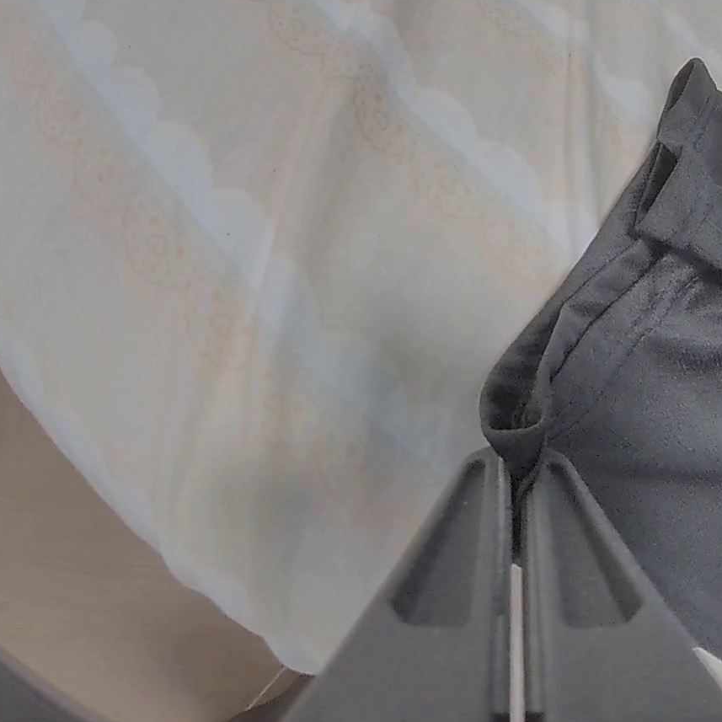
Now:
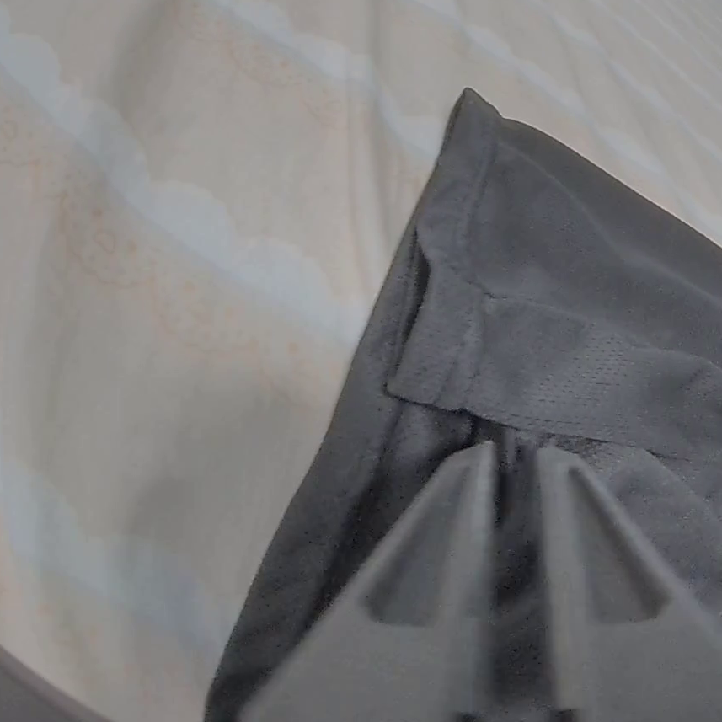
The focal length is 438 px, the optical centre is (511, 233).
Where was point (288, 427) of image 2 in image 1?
[499, 285]
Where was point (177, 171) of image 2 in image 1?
[436, 81]
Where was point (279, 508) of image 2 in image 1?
[480, 343]
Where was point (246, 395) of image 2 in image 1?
[472, 253]
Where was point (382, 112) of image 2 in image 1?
[592, 69]
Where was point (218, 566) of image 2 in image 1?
[421, 376]
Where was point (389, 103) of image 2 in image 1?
[598, 63]
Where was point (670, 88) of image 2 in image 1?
out of view
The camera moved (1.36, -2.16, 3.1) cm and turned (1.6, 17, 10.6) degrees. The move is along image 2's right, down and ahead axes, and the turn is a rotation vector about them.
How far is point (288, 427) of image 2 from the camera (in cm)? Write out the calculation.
In image 1: (499, 285)
Lens distortion: too large to triangulate
Estimated depth ≈ 8.7 cm
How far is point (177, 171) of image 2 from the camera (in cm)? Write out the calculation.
In image 1: (436, 81)
Lens distortion: too large to triangulate
Estimated depth ≈ 9.7 cm
